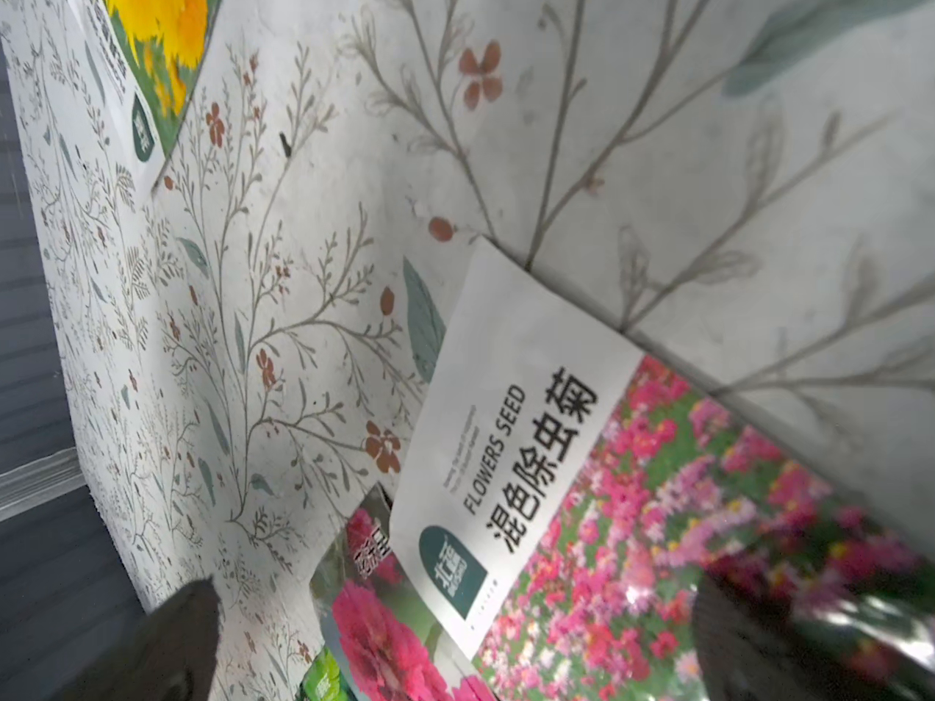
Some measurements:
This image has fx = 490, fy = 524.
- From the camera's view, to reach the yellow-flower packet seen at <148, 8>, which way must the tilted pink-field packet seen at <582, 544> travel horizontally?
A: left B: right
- A
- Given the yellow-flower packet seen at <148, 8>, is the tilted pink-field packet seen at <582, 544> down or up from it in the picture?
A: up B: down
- B
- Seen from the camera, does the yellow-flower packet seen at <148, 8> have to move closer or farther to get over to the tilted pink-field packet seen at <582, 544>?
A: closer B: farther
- A
